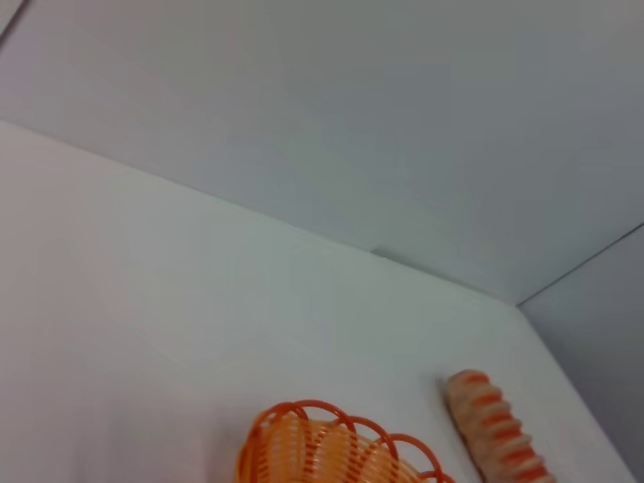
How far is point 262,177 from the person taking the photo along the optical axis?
460mm

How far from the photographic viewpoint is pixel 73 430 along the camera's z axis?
253 mm

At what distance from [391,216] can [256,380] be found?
0.263m

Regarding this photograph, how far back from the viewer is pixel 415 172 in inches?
20.73

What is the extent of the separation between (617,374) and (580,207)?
274mm

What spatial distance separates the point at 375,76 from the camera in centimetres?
41.8

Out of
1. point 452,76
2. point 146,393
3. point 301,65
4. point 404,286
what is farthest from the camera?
point 404,286

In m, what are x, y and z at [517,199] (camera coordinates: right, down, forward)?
(0.208, -0.046, 0.633)

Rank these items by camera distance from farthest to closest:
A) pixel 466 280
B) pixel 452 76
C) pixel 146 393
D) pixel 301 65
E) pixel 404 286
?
pixel 466 280
pixel 404 286
pixel 452 76
pixel 301 65
pixel 146 393

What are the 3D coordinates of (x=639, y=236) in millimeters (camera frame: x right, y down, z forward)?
(425, -10, 812)

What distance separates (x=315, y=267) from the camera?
1.661 feet

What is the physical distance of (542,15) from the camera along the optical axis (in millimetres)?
429

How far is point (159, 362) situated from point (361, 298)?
0.825 ft

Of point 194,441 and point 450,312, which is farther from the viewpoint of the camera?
point 450,312

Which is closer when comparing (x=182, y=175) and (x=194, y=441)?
(x=194, y=441)

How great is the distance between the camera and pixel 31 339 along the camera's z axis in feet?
0.874

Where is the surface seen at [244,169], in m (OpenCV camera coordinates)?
(-0.052, -0.055, 0.446)

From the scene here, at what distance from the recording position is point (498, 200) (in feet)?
2.038

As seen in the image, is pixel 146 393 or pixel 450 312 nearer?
pixel 146 393

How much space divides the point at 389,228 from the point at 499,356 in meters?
0.220

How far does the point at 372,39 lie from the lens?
0.391 metres

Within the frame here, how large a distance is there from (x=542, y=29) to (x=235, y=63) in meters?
0.226

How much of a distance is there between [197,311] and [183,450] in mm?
92
